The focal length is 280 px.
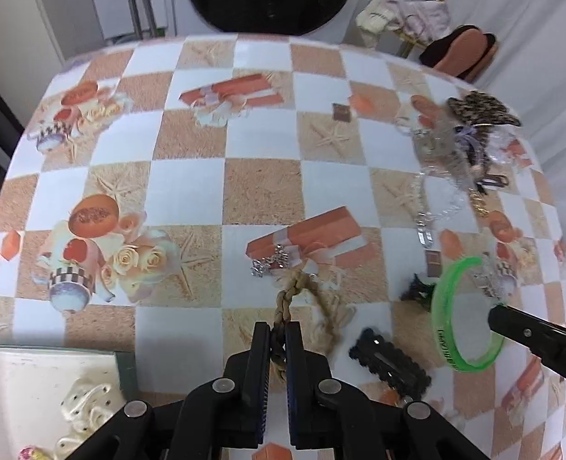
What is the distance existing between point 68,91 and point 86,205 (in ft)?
0.604

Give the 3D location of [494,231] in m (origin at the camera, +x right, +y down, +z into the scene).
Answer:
(0.246, -0.004, 0.265)

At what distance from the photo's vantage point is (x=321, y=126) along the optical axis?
0.270 metres

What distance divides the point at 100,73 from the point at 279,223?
0.976ft

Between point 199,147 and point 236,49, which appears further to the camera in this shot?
point 236,49

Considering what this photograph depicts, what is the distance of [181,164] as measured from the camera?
23.3cm

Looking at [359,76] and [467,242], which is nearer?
[467,242]

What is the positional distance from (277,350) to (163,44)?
0.373 m

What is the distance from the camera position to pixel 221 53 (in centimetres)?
28.9

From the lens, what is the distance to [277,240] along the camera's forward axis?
0.221 meters

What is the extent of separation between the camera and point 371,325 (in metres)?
0.207

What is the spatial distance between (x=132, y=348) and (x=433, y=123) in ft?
1.291

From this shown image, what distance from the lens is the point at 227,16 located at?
69.3 centimetres

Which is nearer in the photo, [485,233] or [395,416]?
[395,416]

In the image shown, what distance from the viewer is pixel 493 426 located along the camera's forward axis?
0.598 ft

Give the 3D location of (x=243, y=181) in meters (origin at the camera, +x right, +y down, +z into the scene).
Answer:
(-0.033, -0.041, 0.236)

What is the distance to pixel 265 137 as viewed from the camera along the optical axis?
25.5cm

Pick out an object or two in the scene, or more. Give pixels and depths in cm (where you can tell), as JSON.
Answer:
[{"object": "black sparkly hair clip", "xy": [389, 360], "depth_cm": 19.2}, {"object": "glass tray", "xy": [40, 350]}, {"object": "small silver chain", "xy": [271, 263]}, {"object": "tan braided rope bracelet", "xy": [324, 307]}]
